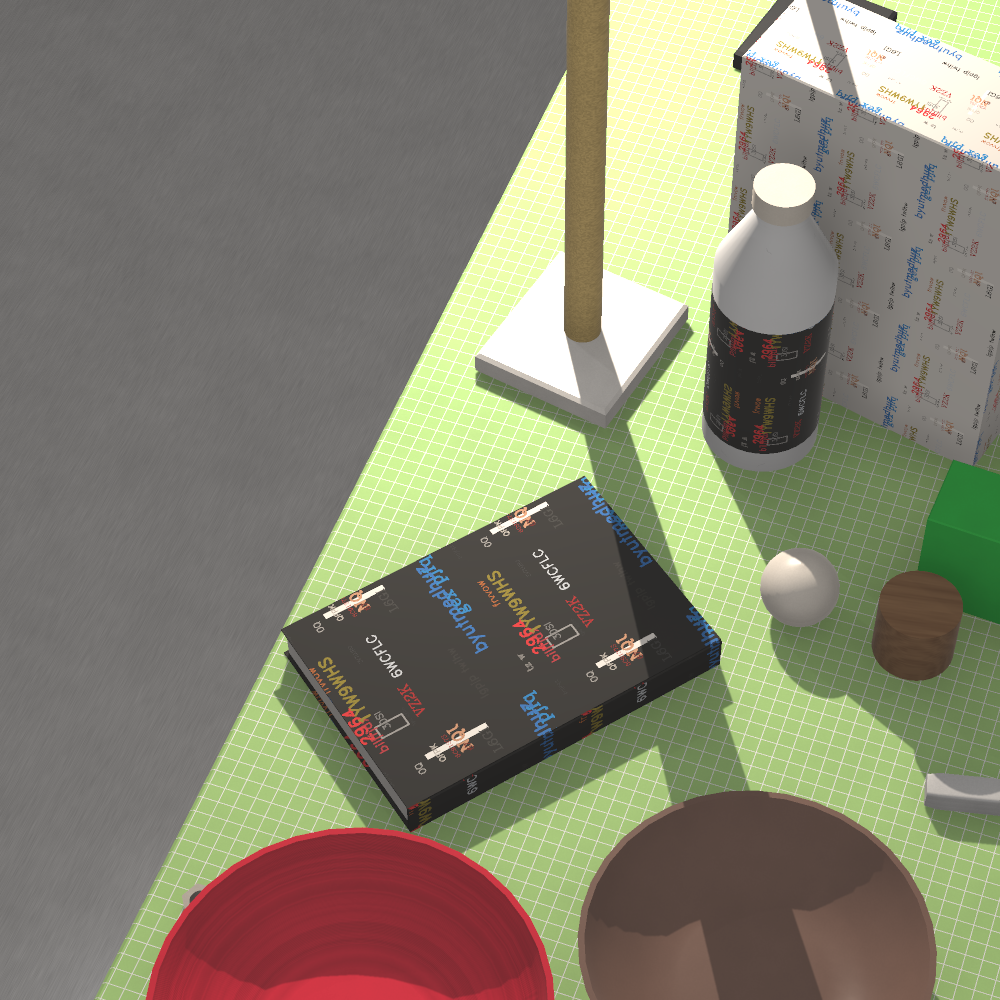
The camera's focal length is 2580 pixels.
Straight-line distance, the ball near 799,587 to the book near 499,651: fifteen centimetres.
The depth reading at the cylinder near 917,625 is one hundred twenty-six centimetres.
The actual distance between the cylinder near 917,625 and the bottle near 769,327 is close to sixteen centimetres.
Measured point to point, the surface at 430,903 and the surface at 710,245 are forty-six centimetres apart.
